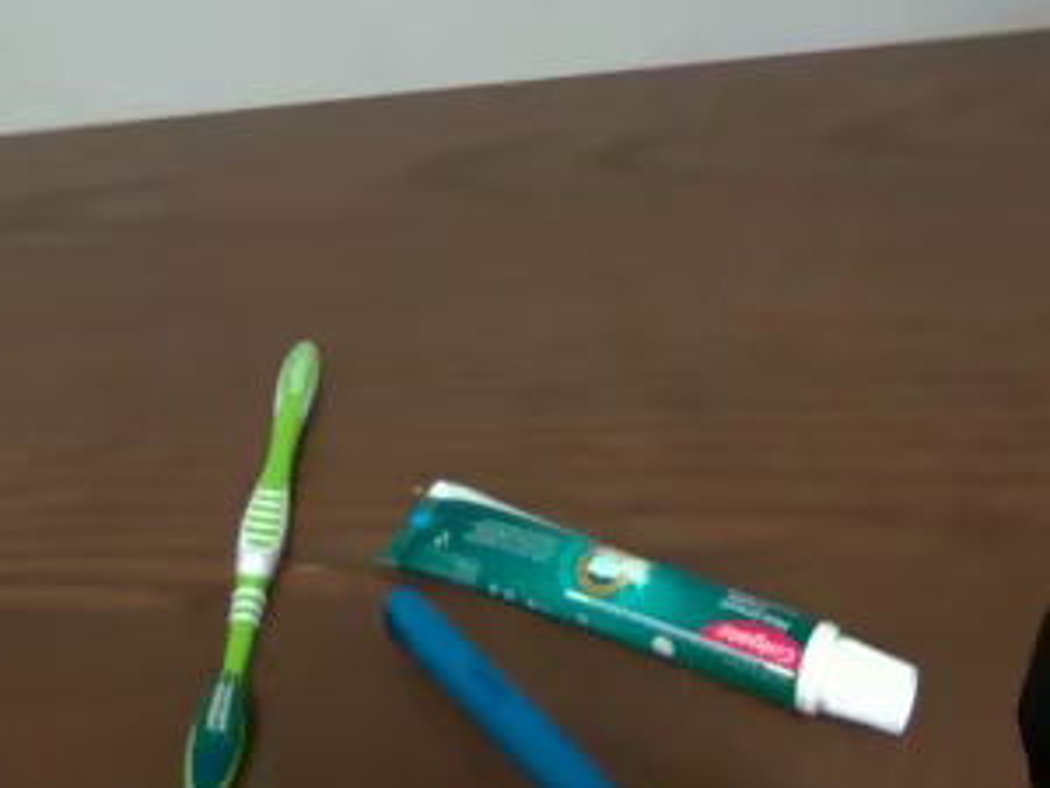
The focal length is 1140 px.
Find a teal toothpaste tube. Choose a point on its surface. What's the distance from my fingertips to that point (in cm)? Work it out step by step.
Where the fingertips would meet: at (444, 667), depth ≈ 9.5 cm
Teal toothpaste tube: at (474, 541), depth ≈ 31.6 cm
Ahead = object depth − fingertip depth = 31.6 − 9.5 = 22.1 cm
Right of the fingertips ≈ 0.6 cm
Down from the fingertips ≈ 4.3 cm
Distance = √(ahead² + right² + down²) = √(22.1² + 0.6² + 4.3²) = 22.5 cm
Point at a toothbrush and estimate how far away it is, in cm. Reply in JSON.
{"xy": [218, 730], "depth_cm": 27.5}
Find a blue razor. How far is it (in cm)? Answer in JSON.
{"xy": [428, 635], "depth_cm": 28.9}
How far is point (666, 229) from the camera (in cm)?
46.8
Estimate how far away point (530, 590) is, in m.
0.300
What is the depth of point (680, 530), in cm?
32.7
